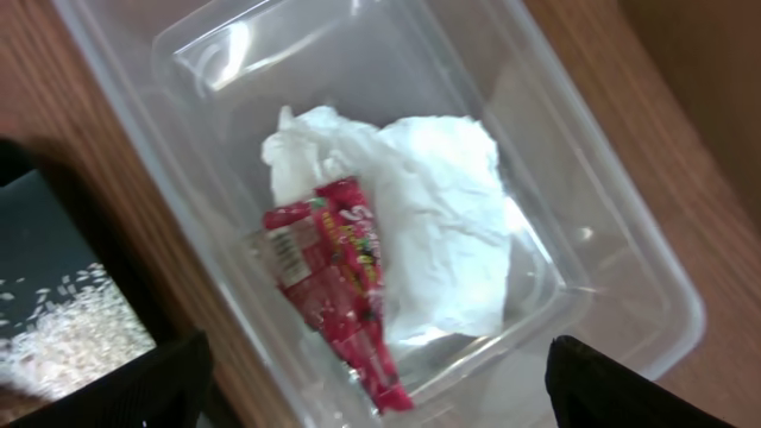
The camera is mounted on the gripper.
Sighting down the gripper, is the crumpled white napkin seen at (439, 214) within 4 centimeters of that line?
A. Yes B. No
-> B
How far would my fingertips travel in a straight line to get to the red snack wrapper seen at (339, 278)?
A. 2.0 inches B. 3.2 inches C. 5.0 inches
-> C
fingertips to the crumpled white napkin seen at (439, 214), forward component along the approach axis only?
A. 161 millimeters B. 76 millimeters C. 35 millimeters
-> A
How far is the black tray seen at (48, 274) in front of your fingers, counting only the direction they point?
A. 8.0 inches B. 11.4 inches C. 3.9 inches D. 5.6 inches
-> D
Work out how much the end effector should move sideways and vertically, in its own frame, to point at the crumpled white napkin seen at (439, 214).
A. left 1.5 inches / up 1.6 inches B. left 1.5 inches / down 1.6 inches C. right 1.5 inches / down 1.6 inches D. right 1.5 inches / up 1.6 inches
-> C
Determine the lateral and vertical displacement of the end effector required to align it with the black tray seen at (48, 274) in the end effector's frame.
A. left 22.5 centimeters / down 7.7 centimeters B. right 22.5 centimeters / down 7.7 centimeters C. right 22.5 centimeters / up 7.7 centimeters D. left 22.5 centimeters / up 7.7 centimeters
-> A
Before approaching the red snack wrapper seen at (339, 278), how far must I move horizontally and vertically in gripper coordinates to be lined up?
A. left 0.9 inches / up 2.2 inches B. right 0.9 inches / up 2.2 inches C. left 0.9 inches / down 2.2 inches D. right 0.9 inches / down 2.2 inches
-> C
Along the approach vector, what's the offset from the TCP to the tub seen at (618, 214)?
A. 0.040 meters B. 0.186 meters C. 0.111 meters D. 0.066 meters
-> C
